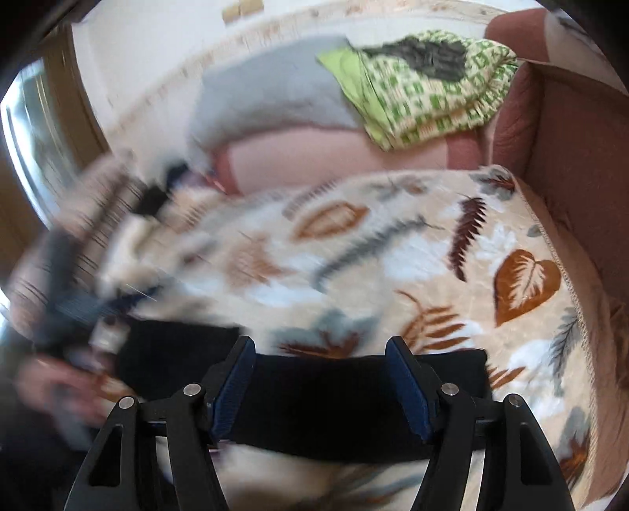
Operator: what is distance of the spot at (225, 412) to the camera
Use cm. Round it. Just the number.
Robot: 7
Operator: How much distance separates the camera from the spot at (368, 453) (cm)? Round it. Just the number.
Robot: 19
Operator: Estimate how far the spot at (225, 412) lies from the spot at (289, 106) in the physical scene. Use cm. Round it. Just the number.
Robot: 68
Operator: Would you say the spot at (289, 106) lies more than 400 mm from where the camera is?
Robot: yes
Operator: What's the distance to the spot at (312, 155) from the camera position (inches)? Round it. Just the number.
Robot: 24
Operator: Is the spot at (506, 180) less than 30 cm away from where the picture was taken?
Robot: no
